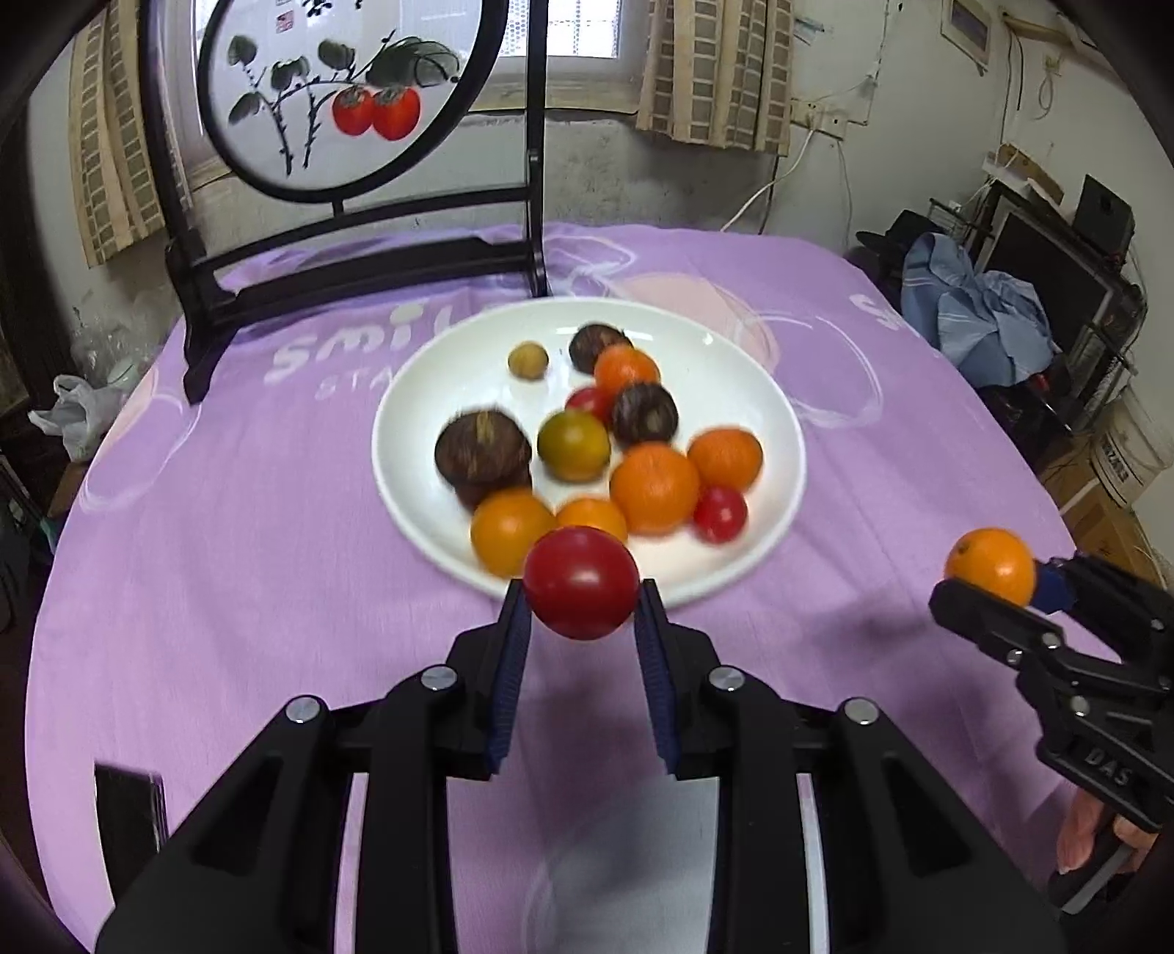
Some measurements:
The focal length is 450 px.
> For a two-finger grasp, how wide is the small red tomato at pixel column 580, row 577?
1.2 inches
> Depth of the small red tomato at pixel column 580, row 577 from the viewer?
4.1 inches
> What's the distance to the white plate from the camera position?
12.2 inches
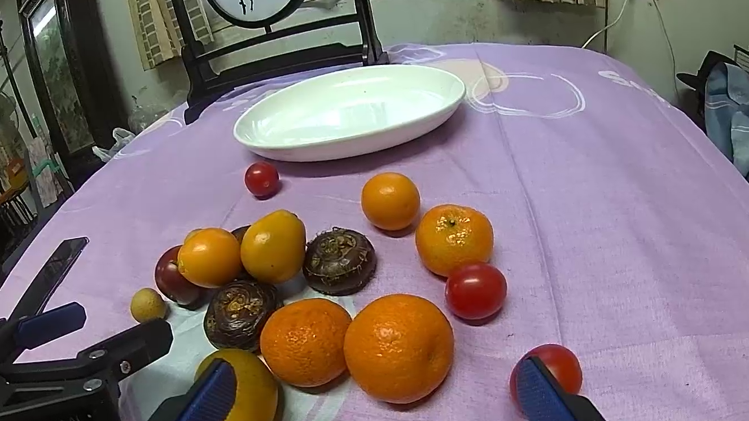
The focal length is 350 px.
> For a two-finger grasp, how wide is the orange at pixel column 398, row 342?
1.7 inches
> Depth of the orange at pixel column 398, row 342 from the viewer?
4.9 inches
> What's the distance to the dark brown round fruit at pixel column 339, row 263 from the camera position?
7.4 inches
